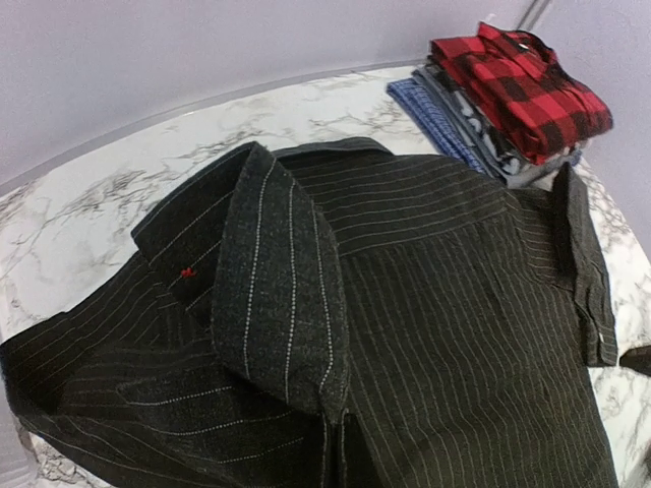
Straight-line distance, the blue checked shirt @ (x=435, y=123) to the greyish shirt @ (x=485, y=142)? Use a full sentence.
In the real scene, the blue checked shirt @ (x=435, y=123) and the greyish shirt @ (x=485, y=142) are separated by 6.8 cm, point to point.
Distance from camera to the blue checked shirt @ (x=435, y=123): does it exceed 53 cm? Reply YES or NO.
NO
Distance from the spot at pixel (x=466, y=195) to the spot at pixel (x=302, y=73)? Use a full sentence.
The distance separating the spot at pixel (x=302, y=73) and the spot at pixel (x=466, y=195) is roughly 28.3 cm.
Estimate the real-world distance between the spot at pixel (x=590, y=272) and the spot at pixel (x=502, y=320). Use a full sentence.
The spot at pixel (x=590, y=272) and the spot at pixel (x=502, y=320) sit about 16.8 cm from each other.
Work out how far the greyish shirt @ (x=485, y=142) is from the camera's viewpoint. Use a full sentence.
Seen from the camera, the greyish shirt @ (x=485, y=142) lies at a depth of 38.2 cm.
